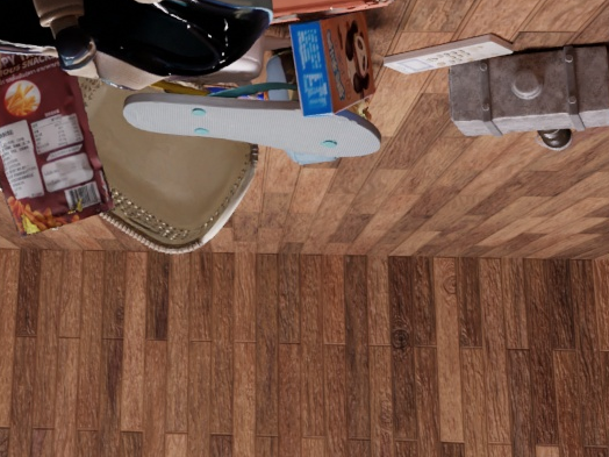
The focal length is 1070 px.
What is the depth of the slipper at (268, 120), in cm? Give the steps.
Opposite edges: (123, 106), (380, 138)
True size across the view ≈ 26.9 cm
Size in pixels = √((380 − 123)² + (138 − 106)²) = 259 px
Distance = focal length × true size / size in pixels = 1070 × 26.9 / 259 = 111.1 cm
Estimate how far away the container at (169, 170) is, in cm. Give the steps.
Opposite edges: (79, 84), (257, 161)
True size across the view ≈ 22.3 cm
Size in pixels = √((257 − 79)² + (161 − 84)²) = 194 px
Distance = focal length × true size / size in pixels = 1070 × 22.3 / 194 = 123.0 cm
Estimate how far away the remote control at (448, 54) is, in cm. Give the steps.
Opposite edges: (386, 67), (509, 41)
True size across the view ≈ 14.2 cm
Size in pixels = √((509 − 386)² + (67 − 41)²) = 126 px
Distance = focal length × true size / size in pixels = 1070 × 14.2 / 126 = 120.6 cm
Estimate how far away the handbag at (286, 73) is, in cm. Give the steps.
Opposite edges: (273, 51), (367, 118)
True size across the view ≈ 13.4 cm
Size in pixels = √((367 − 273)² + (118 − 51)²) = 115 px
Distance = focal length × true size / size in pixels = 1070 × 13.4 / 115 = 124.7 cm
